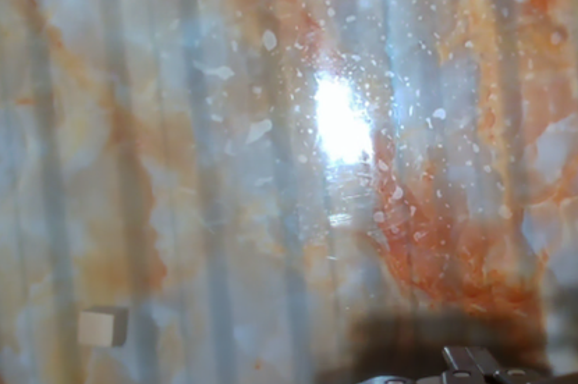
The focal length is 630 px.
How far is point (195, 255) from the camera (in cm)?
37.1
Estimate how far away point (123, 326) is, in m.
0.37
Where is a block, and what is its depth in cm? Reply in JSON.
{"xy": [103, 319], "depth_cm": 37.1}
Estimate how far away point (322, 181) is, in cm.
37.0
